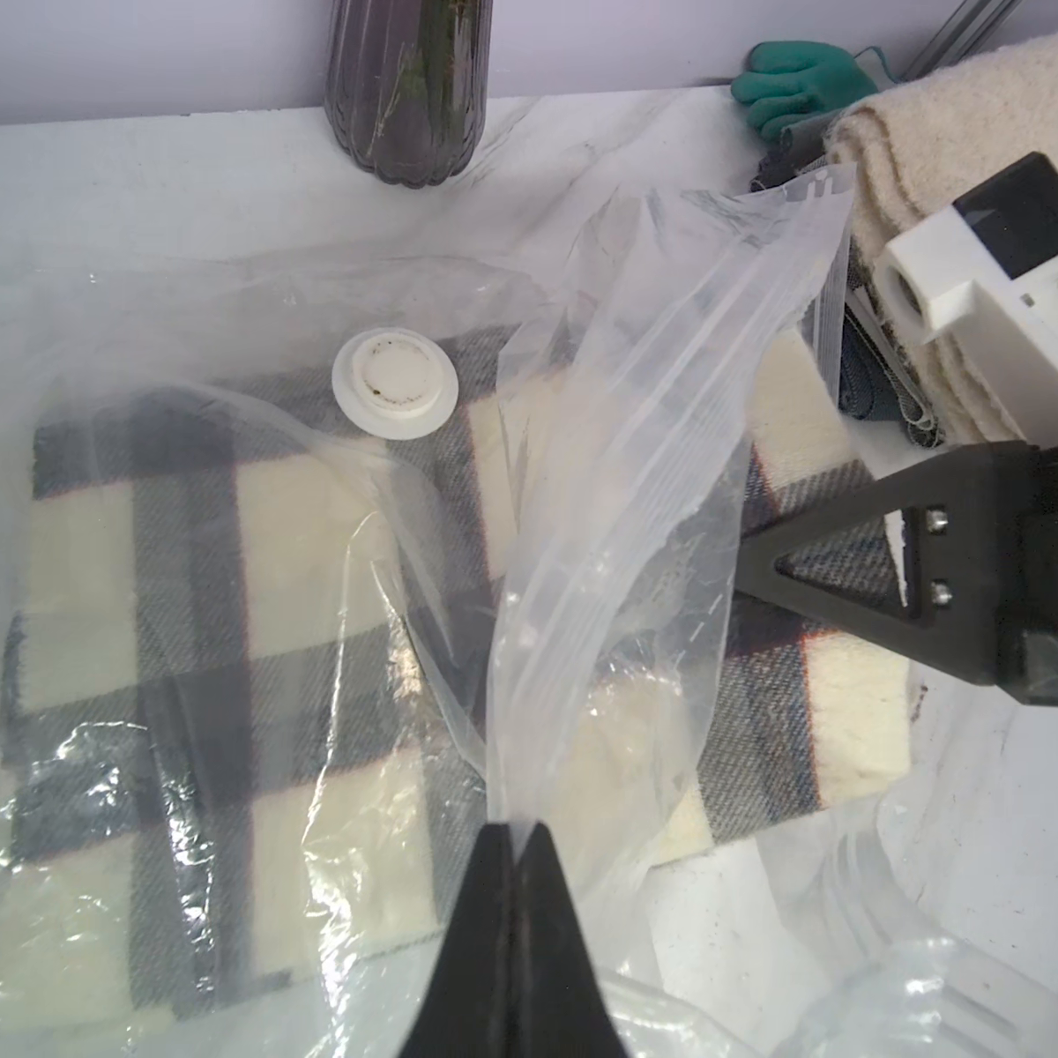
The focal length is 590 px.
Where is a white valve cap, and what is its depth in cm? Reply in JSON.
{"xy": [394, 372], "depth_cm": 27.7}
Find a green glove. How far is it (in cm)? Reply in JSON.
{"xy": [806, 78], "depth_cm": 52.9}
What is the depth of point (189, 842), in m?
0.231
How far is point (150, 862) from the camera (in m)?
0.228
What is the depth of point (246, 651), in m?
0.249
